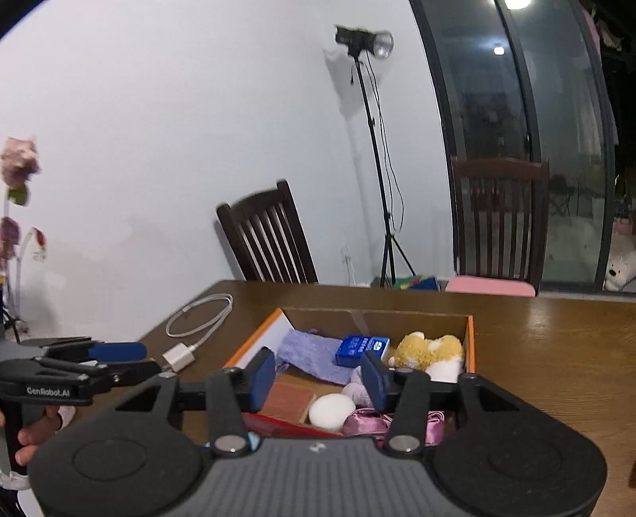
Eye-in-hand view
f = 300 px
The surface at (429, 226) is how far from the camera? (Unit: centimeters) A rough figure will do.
roughly 181 centimeters
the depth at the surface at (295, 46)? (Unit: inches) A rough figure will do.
roughly 46 inches
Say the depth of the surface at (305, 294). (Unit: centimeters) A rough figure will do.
roughly 72 centimeters
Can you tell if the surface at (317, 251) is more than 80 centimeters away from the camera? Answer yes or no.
yes
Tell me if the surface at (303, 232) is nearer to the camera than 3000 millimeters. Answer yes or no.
yes
